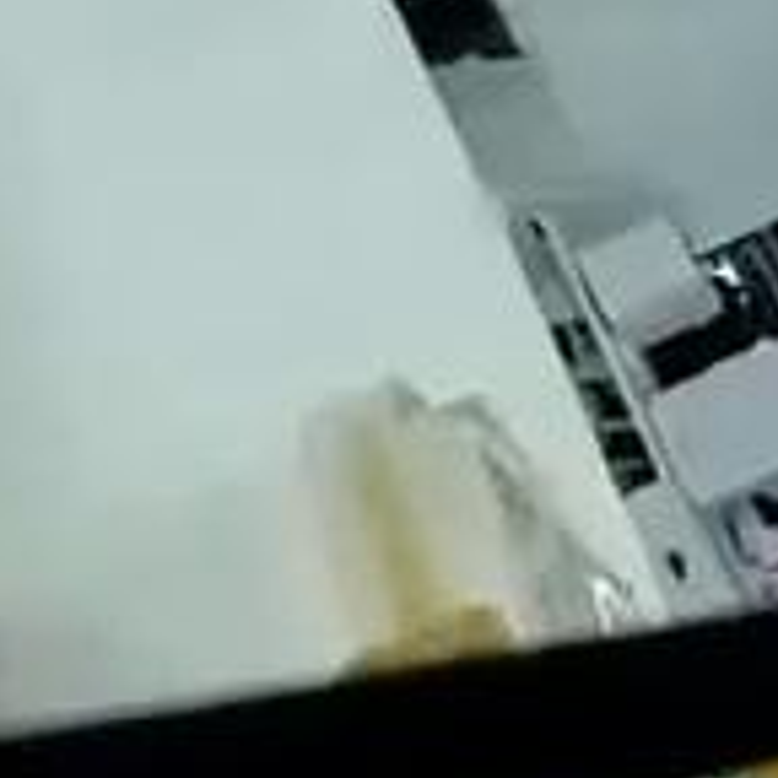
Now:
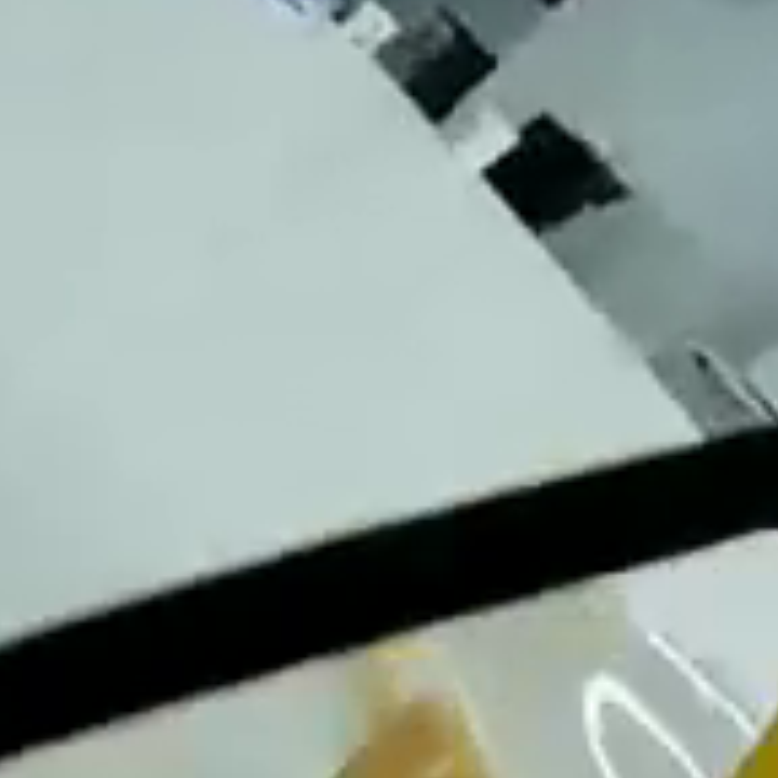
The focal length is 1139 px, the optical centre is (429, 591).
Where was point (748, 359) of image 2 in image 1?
[583, 243]
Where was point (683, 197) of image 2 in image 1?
[571, 76]
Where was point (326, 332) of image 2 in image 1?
[158, 141]
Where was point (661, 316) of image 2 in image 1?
[514, 178]
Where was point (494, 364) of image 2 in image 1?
[324, 202]
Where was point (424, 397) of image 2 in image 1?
[241, 220]
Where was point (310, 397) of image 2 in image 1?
[124, 201]
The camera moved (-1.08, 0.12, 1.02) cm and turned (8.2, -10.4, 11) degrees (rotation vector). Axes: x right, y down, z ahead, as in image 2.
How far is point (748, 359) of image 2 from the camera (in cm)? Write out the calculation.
In image 1: (583, 243)
Lens distortion: too large to triangulate
Depth ≈ 323.3 cm
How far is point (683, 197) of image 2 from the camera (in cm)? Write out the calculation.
In image 1: (571, 76)
Lens distortion: too large to triangulate
Depth ≈ 298.8 cm
